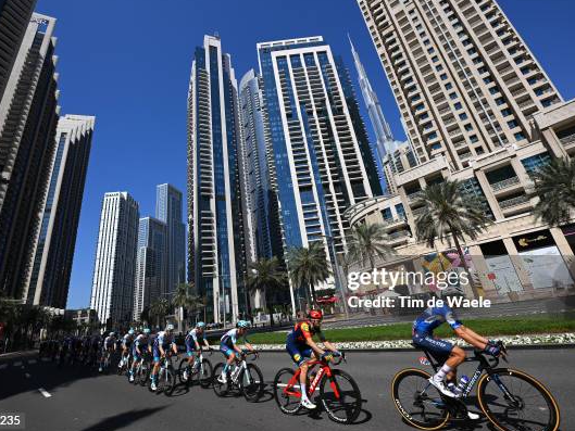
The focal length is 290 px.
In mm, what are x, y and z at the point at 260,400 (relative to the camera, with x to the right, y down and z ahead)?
(-694, 4633, 7328)

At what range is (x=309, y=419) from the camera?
18.5 feet

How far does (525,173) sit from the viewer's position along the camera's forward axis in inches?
1628

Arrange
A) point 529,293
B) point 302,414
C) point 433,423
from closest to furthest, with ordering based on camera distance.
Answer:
point 433,423, point 302,414, point 529,293

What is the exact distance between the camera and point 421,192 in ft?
113

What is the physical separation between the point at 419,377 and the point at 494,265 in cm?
3250

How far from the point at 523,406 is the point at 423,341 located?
4.52ft

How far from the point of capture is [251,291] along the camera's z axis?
173 feet

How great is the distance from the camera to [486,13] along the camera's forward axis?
6796cm

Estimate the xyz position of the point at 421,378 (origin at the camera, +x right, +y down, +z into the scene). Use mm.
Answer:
(2189, 2687, 4932)

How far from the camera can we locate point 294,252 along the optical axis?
156ft

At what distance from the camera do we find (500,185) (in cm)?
4344

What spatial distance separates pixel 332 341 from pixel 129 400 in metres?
11.3

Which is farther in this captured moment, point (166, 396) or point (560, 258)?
point (560, 258)

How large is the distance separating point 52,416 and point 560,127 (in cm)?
5567

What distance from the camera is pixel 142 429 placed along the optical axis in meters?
5.83

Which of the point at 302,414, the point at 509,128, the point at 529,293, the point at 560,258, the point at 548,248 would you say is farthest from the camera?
the point at 509,128

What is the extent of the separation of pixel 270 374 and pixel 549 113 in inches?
1954

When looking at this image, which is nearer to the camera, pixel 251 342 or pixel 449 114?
pixel 251 342

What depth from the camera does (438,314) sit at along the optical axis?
16.4 ft

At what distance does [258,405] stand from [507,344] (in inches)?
380

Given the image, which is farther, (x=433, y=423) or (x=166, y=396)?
(x=166, y=396)

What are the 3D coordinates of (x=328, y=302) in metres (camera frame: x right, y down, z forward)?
(7.86, 16.82, 56.96)
